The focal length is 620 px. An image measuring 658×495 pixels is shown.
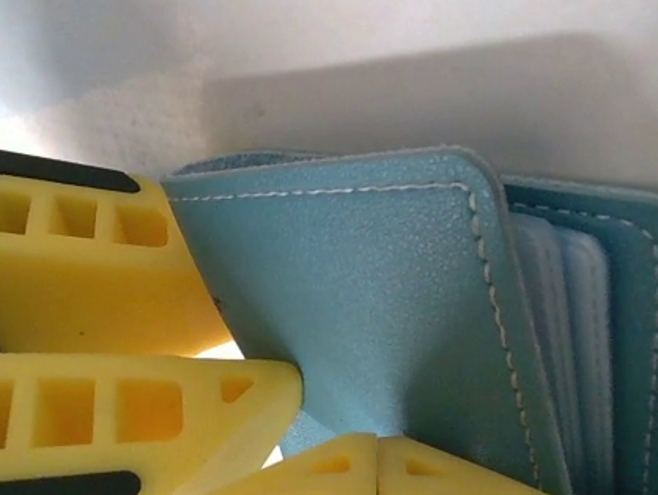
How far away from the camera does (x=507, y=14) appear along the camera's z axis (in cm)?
6.9

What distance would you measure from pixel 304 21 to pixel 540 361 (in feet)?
0.19

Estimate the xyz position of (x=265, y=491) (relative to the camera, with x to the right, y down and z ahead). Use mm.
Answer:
(-7, 28, 72)

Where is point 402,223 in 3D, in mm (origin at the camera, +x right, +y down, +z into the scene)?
(9, -3, 72)

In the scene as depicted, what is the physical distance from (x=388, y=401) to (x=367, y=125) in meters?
0.04

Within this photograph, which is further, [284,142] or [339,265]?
[284,142]

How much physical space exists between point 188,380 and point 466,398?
1.83 inches

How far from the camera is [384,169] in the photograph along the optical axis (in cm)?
7.0

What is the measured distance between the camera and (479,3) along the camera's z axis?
70mm

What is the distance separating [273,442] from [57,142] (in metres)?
0.11

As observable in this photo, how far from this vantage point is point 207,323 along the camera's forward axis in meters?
0.13

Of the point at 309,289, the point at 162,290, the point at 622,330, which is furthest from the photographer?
the point at 162,290

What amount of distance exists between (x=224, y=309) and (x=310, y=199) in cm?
4.4

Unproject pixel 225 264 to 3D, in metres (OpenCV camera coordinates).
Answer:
(-0.018, 0.003, 0.108)

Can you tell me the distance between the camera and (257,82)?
0.10 m

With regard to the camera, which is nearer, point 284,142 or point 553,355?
point 553,355

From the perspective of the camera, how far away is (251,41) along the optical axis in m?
0.10

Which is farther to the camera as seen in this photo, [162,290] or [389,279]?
[162,290]

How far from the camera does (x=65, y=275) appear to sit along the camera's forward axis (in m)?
0.11

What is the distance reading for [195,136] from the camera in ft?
0.41

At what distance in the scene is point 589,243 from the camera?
0.07 m

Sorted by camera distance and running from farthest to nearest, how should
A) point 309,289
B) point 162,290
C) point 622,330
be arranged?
point 162,290 > point 309,289 > point 622,330

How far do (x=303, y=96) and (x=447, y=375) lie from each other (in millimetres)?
49
